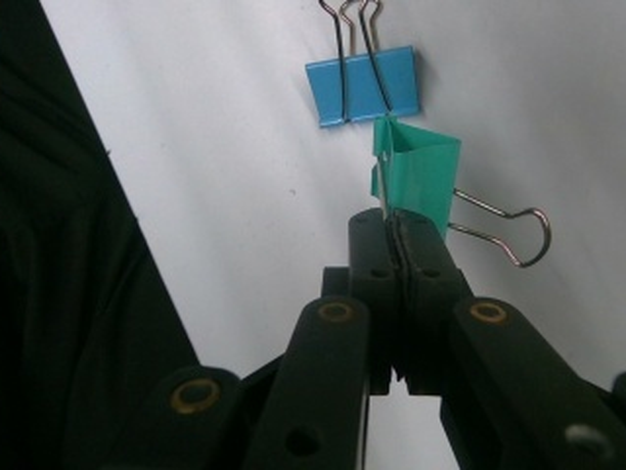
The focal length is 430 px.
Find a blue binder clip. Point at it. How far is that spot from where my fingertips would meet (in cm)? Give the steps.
Where the fingertips would meet: pixel (386, 267), depth ~ 11.2 cm
Blue binder clip: pixel (364, 85), depth ~ 16.6 cm
Forward = object depth - fingertip depth = 16.6 - 11.2 = 5.4 cm
Right of the fingertips ~ -0.4 cm
Down from the fingertips ~ -6.7 cm
Distance = sqrt(forward**2 + right**2 + down**2) = sqrt(5.4**2 + (-0.4)**2 + (-6.7)**2) = 8.6 cm
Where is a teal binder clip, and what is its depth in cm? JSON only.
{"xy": [425, 161], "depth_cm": 12.3}
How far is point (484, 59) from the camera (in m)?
0.170
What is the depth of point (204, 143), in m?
0.197
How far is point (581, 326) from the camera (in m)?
0.163
